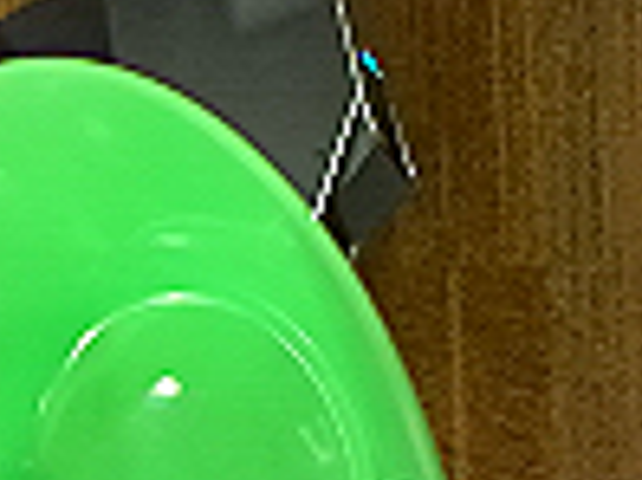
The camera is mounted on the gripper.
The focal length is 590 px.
**For the log: distance between the bright green bowl at <81, 366> and pixel <573, 158>? Report lengths in cm.**
67.3 cm

**What's the distance from my viewpoint to pixel <522, 269>? Report lengths in cm.**
74.4 cm

**Kindly provide the distance between pixel <126, 340> and pixel <476, 9>. Report lengths in cm.**
69.9 cm

**quick q: pixel <126, 340> under 10 cm from the cam?**
nope

**Which is farther out, the bright green bowl at <81, 366> or pixel <340, 230>?**
pixel <340, 230>

